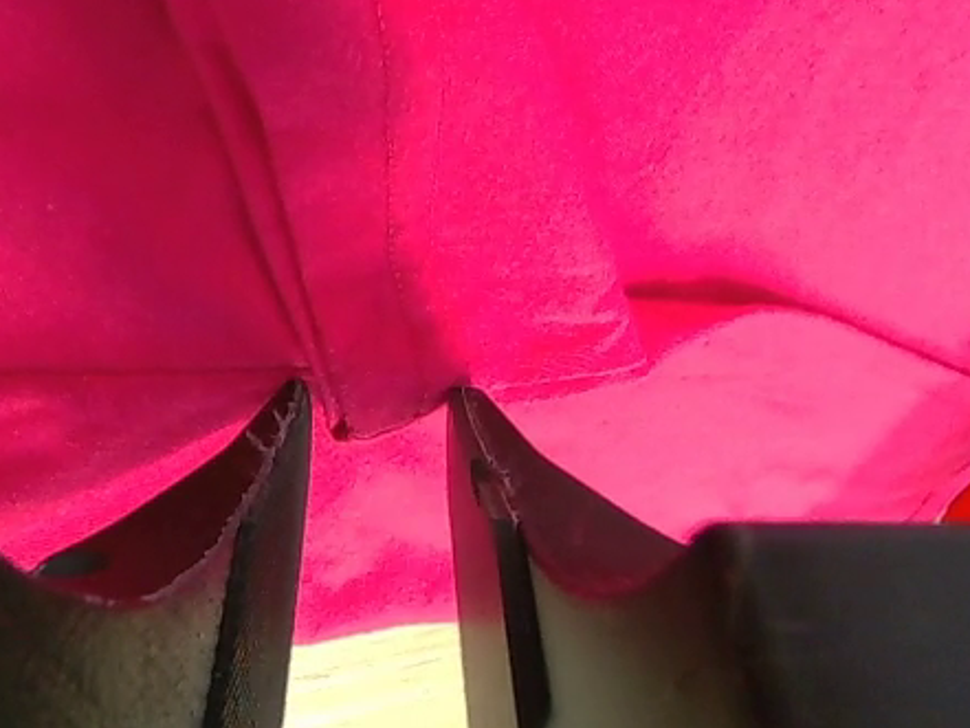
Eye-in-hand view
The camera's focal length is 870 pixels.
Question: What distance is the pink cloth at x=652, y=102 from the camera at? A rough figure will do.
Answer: The camera sees the pink cloth at x=652, y=102 at a depth of 15 centimeters.

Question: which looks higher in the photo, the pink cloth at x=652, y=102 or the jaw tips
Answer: The pink cloth at x=652, y=102 is higher in the photo.

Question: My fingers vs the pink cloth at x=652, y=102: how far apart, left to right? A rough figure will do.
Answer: The off-center distance of the pink cloth at x=652, y=102 from the gripper centerline is 5 centimeters right.

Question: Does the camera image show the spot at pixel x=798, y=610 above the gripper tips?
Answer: No.

